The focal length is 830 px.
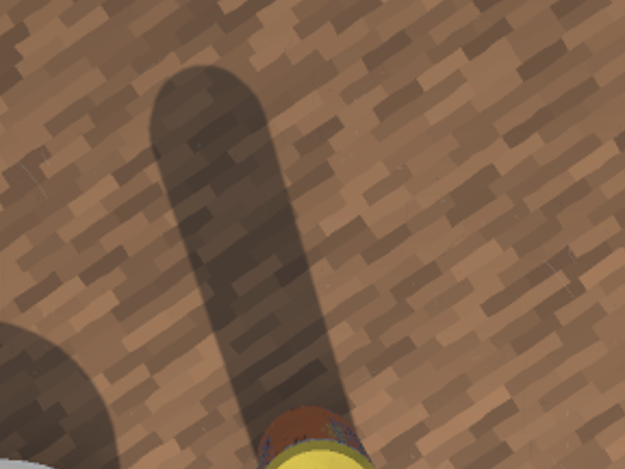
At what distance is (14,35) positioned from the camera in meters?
0.525

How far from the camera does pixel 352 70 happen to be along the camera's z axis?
0.534 m

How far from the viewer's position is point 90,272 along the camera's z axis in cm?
51.8

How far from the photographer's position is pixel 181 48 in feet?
1.736

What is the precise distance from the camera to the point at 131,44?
0.528 meters

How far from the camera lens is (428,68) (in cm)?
53.6

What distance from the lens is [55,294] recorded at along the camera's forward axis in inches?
20.34

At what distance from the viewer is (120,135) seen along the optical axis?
52.4 centimetres

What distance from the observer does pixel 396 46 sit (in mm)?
536
